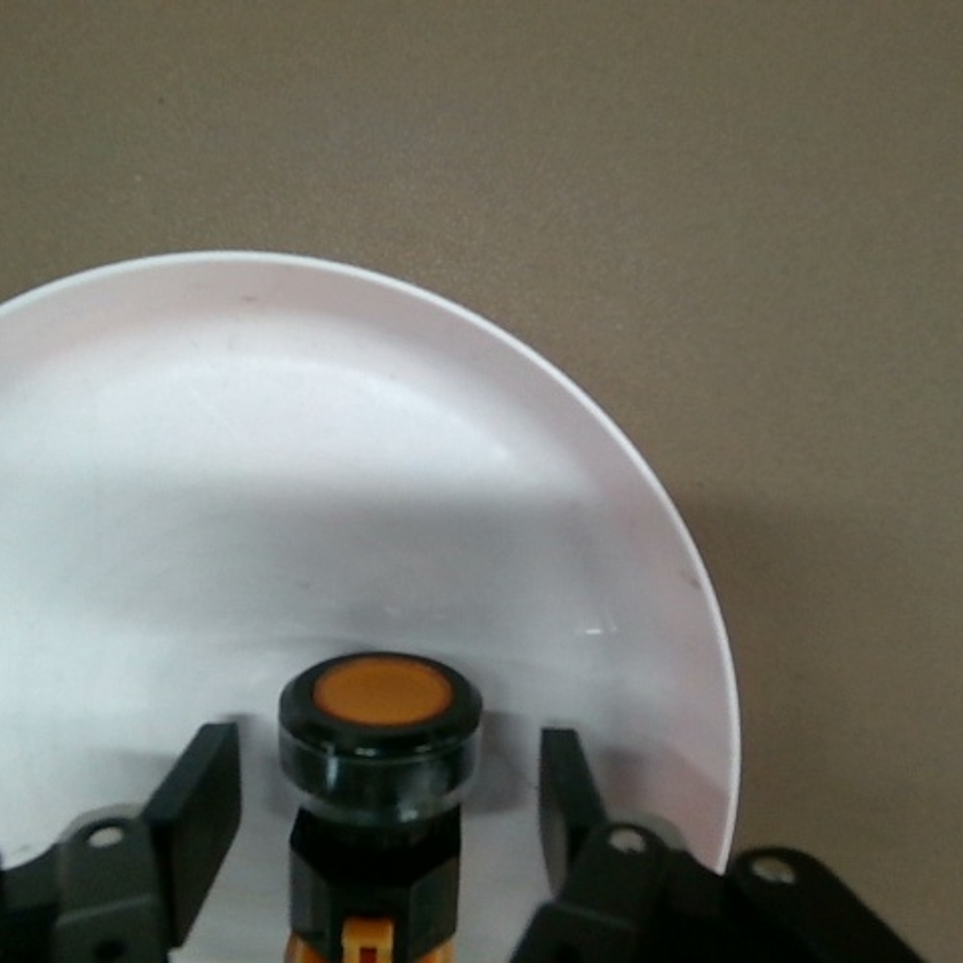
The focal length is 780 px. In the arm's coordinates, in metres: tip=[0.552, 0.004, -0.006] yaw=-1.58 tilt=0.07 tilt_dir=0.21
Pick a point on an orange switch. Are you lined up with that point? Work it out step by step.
Orange switch: at (382, 733)
Going straight down, the gripper lands at: (393, 767)
Gap right in the picture ≈ 0.001 m
Gap up in the picture ≈ 0.021 m
Picture right, in the arm's axes = (cos(yaw), sin(yaw)) = (cos(-1.58), sin(-1.58)) = (-0.009, -1.000)
Picture up, in the arm's axes = (-sin(yaw), cos(yaw)) = (1.000, -0.009)
Move = gap right × picture right + gap up × picture up = 0.001 × (-0.009, -1.000) + 0.021 × (1.000, -0.009) = (0.021, -0.001) m
Target = tip + move = (0.552, 0.004) + (0.021, -0.001) = (0.573, 0.003) m
Length of the move = √(0.021² + (-0.001)²) = 0.021 m
Lined up (within 0.02 m)? 0.021 ≥ 0.02, so no
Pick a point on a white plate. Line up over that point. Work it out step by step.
White plate: at (201, 462)
Going straight down, the gripper lands at: (393, 767)
Gap right in the picture ≈ -0.037 m
Gap up in the picture ≈ 0.065 m
Picture right, in the arm's axes = (cos(yaw), sin(yaw)) = (cos(-1.58), sin(-1.58)) = (-0.009, -1.000)
Picture up, in the arm's axes = (-sin(yaw), cos(yaw)) = (1.000, -0.009)
Move = gap right × picture right + gap up × picture up = -0.037 × (-0.009, -1.000) + 0.065 × (1.000, -0.009) = (0.065, 0.036) m
Target = tip + move = (0.552, 0.004) + (0.065, 0.036) = (0.617, 0.040) m
Length of the move = √(0.065² + 0.036²) = 0.074 m
Already lined up (within 0.02 m)? 0.074 ≥ 0.02, so no
